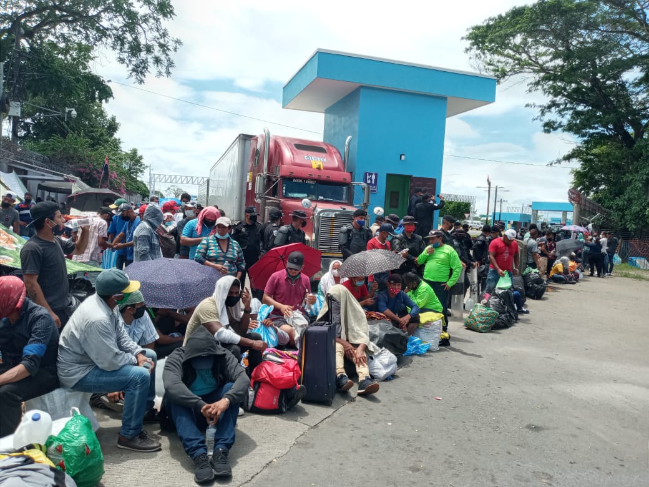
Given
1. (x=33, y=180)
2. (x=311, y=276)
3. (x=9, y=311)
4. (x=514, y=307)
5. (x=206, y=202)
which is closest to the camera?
(x=9, y=311)

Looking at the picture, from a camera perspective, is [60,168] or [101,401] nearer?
[101,401]

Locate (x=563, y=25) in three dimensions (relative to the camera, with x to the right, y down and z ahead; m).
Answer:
(13.54, -12.30, 28.56)

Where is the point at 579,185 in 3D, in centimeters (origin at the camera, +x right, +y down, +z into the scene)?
(1713, -388, 3394)

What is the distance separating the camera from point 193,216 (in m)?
10.4

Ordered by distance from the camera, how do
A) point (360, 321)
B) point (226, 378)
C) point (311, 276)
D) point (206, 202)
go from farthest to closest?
1. point (206, 202)
2. point (311, 276)
3. point (360, 321)
4. point (226, 378)

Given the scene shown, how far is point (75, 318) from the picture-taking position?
3.96m

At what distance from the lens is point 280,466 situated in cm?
404

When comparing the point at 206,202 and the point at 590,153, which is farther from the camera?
the point at 590,153

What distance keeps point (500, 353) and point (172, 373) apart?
18.3 feet

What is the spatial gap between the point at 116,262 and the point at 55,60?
2139cm

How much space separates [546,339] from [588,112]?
25807mm

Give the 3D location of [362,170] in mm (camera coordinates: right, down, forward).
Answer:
(1530, -2972, 20469)

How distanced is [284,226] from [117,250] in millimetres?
2780

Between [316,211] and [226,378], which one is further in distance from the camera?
[316,211]

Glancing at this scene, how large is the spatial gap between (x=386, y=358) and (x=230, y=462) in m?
2.91

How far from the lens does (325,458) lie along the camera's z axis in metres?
4.20

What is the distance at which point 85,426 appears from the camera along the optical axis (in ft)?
11.3

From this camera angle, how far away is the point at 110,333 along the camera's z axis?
3.98 m

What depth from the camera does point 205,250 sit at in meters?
6.96

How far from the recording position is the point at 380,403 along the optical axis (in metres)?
5.57

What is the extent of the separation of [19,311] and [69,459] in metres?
1.17

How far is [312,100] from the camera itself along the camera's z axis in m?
23.4
